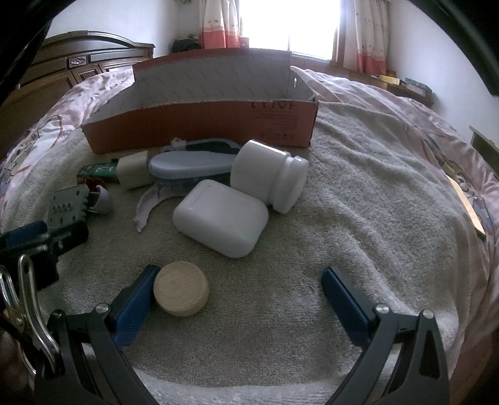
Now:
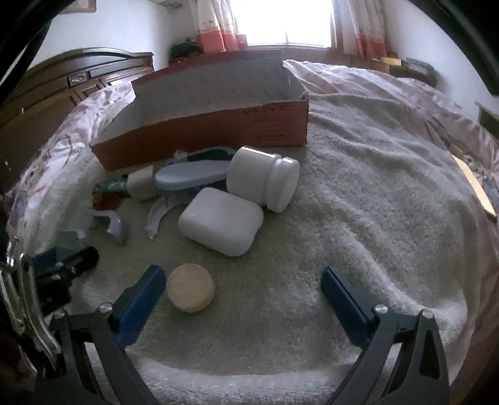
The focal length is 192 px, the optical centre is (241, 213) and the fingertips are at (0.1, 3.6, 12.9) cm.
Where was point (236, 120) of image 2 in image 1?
[241, 114]
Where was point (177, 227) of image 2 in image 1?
[171, 221]
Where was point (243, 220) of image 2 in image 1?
[247, 218]
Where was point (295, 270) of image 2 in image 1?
[299, 276]
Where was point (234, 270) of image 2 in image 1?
[234, 273]
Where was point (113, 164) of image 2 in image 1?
[103, 146]
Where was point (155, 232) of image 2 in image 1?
[143, 224]
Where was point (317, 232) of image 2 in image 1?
[321, 237]
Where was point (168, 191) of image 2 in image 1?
[163, 180]
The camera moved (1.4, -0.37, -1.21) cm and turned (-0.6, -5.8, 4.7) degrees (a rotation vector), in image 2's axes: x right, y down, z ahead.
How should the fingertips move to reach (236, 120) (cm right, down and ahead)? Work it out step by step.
In image 1: (241, 114)
Lens distortion: small
With the camera's turn undone = (241, 114) rotated by (0.6, 5.8, -4.7) degrees = (252, 111)
Parallax in x = 252 - 236 = 16 px
Pixels from centre = 252 - 241 = 11 px
Depth = (focal length × move right - pixels from centre × move ahead) / parallax = (192 × 1.4 - 11 × (-1.21)) / 16 = (268.8 - (-13.31)) / 16 = 282.11 / 16 = 17.6 cm
Right of the camera ≈ -0.5 cm
Down from the camera ≈ -9.3 cm
From the fingertips = (right, down, depth) - fingertips = (-0.5, -9.3, 17.6) - (0.1, 3.6, 12.9) = (-0.6, -12.9, 4.7) cm
Would closing now pinch that exact spot? no
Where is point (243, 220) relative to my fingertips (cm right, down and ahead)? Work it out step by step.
In image 1: (247, 218)
Lens distortion: small
With the camera's turn undone = (247, 218) rotated by (0.6, 5.8, -4.7) degrees = (267, 215)
Parallax in x = 267 - 243 = 24 px
Pixels from centre = 267 - 241 = 26 px
Depth = (focal length × move right - pixels from centre × move ahead) / parallax = (192 × 1.4 - 26 × (-1.21)) / 24 = (268.8 - (-31.46)) / 24 = 300.26 / 24 = 12.5 cm
Right of the camera = (x - centre x) × depth / focal length = (243 - 241) × 12.5 / 192 = 0.1 cm
Down from the camera = (y - centre y) × depth / focal length = (220 - 213) × 12.5 / 192 = 0.5 cm
From the fingertips = (right, down, depth) - fingertips = (0.1, 0.5, 12.5) - (0.1, 3.6, 12.9) = (0.0, -3.1, -0.4) cm
Would closing now pinch that exact spot? no
